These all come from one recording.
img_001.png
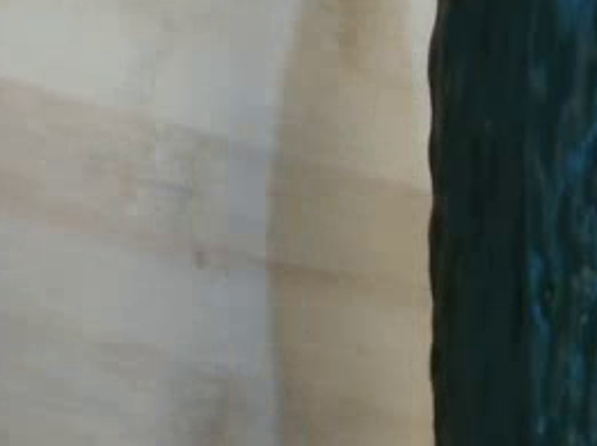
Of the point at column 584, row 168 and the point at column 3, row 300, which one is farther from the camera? The point at column 3, row 300.
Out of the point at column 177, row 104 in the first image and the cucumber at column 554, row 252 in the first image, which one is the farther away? The point at column 177, row 104 in the first image.
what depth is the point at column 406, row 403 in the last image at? 287 mm.
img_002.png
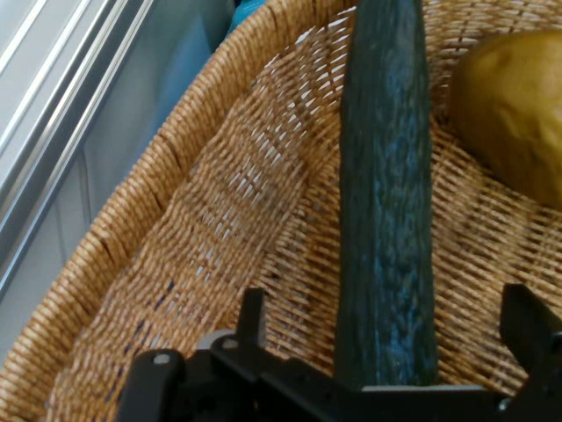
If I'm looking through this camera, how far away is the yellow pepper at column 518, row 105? 217 mm.
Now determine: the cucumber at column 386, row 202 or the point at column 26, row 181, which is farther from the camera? The point at column 26, row 181.
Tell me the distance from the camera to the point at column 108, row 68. 385 mm.
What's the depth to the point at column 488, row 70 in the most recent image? 227 mm.
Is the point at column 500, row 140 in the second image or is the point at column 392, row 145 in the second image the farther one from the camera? The point at column 500, row 140 in the second image.
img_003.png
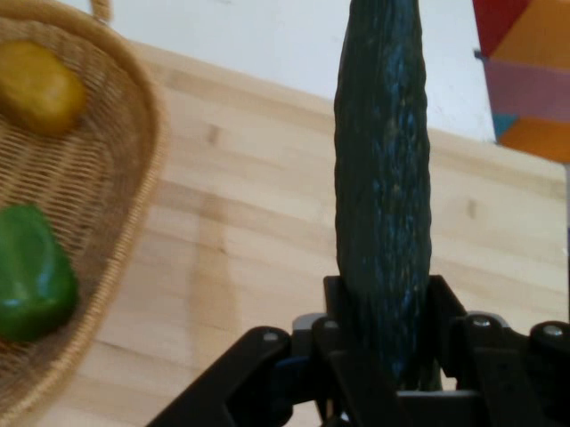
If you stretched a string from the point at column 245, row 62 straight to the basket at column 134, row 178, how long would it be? 189 mm.
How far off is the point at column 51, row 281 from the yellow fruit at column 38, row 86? 158 mm.
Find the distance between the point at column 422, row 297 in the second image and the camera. 190 mm.
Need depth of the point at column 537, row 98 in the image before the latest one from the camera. 213 mm.
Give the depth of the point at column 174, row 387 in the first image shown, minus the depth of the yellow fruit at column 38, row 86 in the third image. -127 mm.
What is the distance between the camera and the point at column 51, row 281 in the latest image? 343 mm.
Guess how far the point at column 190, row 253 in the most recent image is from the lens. 443 mm.
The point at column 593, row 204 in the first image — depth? 157 mm.
